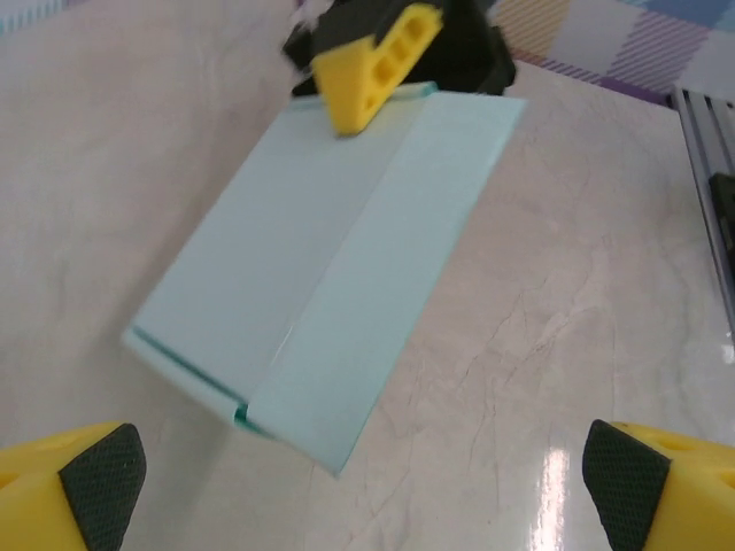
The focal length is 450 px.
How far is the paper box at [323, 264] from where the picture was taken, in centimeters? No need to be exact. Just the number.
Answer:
17
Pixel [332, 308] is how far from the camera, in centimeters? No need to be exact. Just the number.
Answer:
16
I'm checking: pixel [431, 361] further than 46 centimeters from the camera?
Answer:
Nope
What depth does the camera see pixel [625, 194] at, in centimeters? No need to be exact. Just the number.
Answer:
44
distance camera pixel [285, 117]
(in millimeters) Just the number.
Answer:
247
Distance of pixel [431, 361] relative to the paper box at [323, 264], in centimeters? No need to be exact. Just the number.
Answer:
14
